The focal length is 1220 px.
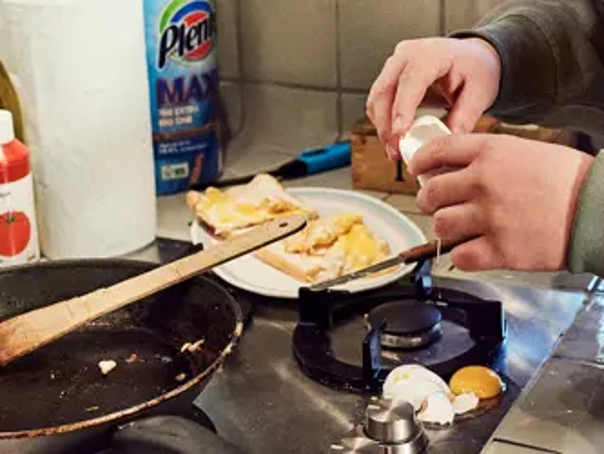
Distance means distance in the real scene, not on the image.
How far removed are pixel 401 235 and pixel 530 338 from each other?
9.1 inches

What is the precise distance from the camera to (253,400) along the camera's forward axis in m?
0.89

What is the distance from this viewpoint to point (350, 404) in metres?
0.88

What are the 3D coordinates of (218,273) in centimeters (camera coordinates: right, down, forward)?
(-7, 4, 108)

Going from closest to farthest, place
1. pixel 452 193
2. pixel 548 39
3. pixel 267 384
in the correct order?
pixel 452 193 → pixel 267 384 → pixel 548 39

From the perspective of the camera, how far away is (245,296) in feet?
3.47

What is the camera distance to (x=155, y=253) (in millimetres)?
1199

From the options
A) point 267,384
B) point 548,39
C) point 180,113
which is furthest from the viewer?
point 180,113

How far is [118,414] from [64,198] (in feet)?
1.40

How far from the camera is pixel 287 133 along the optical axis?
1.51 m

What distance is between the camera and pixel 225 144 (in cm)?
153

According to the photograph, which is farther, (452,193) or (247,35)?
(247,35)

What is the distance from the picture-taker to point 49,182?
3.74 ft

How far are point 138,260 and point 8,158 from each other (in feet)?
0.45

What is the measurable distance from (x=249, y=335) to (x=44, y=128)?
0.29 m

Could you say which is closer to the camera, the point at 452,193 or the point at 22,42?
the point at 452,193

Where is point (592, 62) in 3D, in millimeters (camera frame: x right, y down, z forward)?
(264, -150, 1092)

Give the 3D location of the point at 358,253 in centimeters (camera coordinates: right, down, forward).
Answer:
(5, 2, 111)

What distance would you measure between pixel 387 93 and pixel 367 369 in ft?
0.73

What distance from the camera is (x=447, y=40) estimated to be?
3.29 feet

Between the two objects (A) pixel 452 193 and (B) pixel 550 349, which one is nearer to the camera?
(A) pixel 452 193

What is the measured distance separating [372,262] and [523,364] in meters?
0.22

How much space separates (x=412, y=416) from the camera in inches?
31.5
